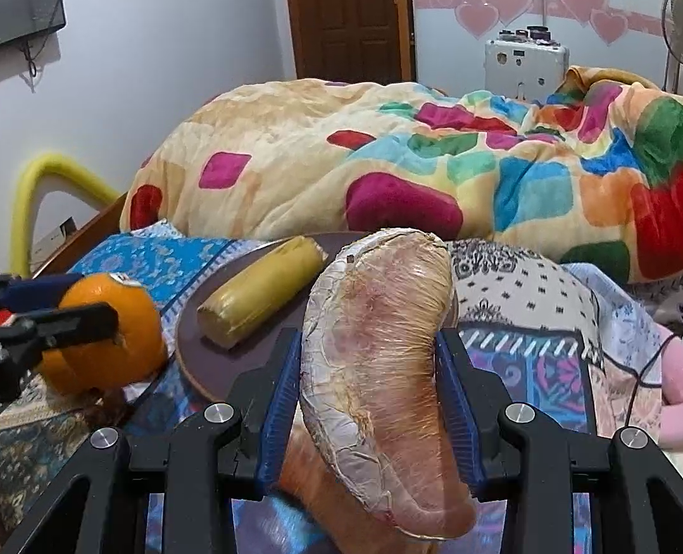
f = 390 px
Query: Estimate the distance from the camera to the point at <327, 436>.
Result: 10.1 cm
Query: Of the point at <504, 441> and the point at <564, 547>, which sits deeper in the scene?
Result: the point at <504, 441>
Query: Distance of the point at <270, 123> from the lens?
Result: 74.2 cm
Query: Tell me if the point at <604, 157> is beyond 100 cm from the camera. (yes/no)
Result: no
